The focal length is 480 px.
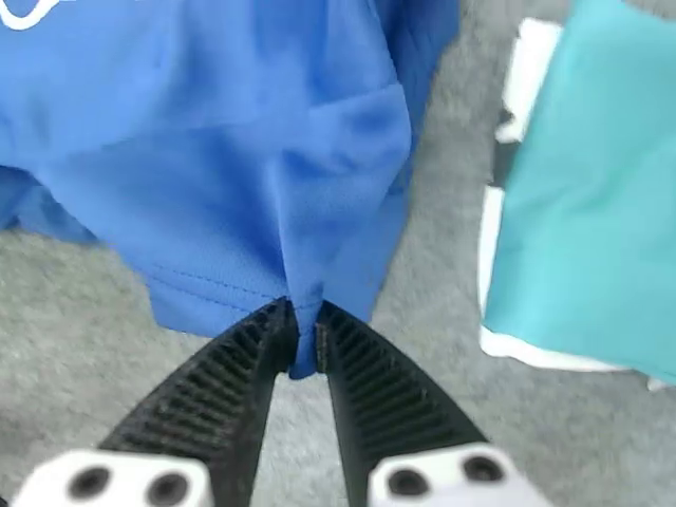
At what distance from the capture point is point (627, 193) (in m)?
0.190

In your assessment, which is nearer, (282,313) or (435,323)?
(282,313)

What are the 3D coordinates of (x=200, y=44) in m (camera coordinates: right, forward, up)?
(-0.052, 0.189, 0.080)

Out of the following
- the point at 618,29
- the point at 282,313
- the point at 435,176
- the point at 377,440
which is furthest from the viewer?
the point at 435,176

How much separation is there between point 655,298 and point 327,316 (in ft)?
0.474

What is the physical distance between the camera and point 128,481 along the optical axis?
0.236ft

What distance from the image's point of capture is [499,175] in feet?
0.694

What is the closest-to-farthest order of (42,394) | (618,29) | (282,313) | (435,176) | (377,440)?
(377,440) → (282,313) → (618,29) → (435,176) → (42,394)

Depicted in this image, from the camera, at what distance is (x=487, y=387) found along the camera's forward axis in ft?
0.835

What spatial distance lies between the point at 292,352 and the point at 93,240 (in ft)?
0.510

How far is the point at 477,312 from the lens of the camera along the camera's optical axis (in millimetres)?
243

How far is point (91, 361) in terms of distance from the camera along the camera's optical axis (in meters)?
0.257

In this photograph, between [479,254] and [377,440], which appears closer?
[377,440]

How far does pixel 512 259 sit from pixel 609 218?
1.56 inches

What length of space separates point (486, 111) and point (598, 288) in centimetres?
8.9

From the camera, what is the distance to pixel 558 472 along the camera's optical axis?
0.268 m

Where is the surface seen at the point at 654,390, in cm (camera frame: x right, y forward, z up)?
(17.0, 25.3, -7.5)

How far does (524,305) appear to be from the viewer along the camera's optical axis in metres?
0.188

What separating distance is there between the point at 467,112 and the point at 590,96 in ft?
0.162

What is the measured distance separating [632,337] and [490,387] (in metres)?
0.080

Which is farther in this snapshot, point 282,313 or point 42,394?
point 42,394

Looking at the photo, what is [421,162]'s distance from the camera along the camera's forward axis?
0.730 feet

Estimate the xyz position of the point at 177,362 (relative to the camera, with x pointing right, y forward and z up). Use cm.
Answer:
(-8.2, 25.6, -6.1)
